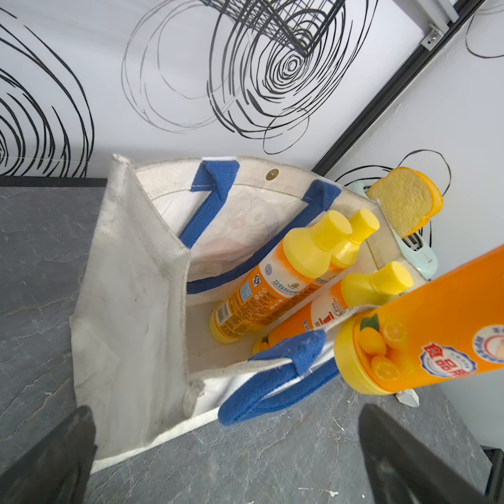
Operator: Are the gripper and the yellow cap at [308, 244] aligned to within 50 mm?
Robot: No
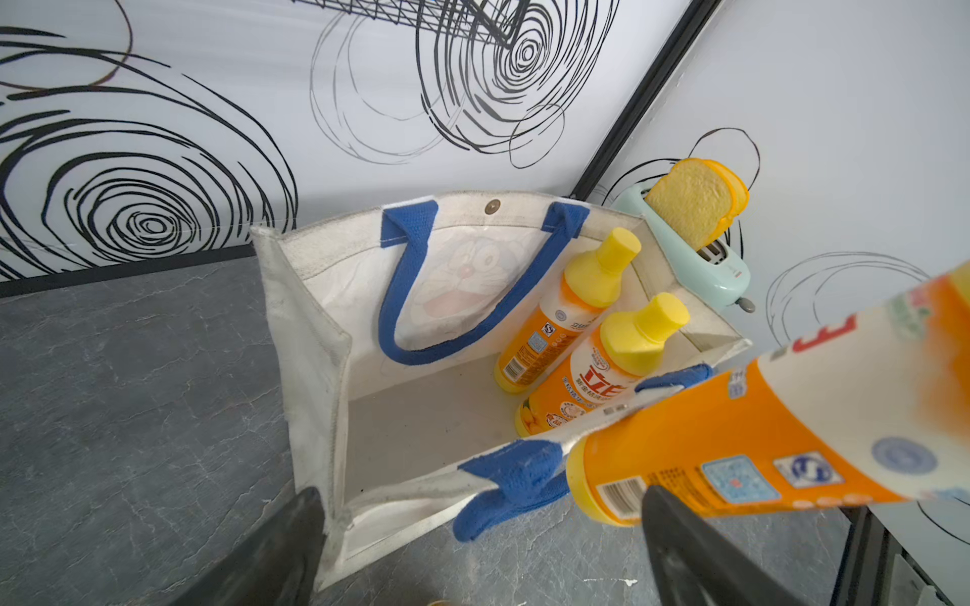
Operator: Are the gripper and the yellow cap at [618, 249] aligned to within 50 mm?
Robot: No
